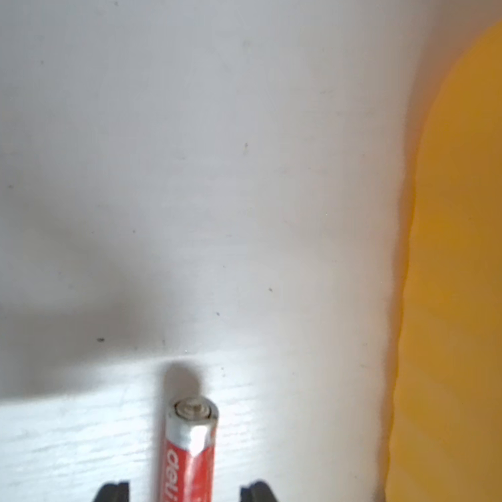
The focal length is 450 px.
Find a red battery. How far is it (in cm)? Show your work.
Pixel: (185, 499)
Opposite edges: (159, 491), (211, 495)
Span in pixels = √((211 - 159)² + (495 - 491)²) = 52 px
Physical span ≈ 1.3 cm
Depth = focal length × physical span / span in pixels = 450 × 1.3 / 52 = 11.2 cm
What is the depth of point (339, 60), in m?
0.112
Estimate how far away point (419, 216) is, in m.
0.119
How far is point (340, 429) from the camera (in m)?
0.137
